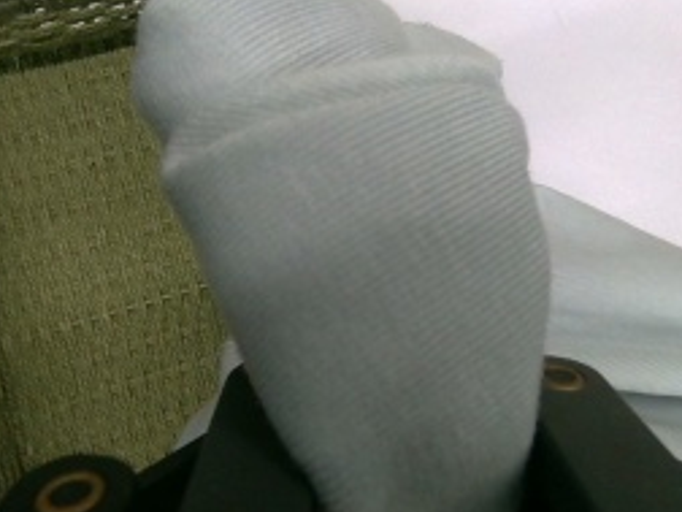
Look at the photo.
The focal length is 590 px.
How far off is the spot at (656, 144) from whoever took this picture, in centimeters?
Looks like 43.9cm.

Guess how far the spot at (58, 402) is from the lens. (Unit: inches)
Roughly 14.8in.

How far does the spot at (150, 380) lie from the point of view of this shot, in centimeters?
It's 38.2cm away.

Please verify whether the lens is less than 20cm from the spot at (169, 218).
nope

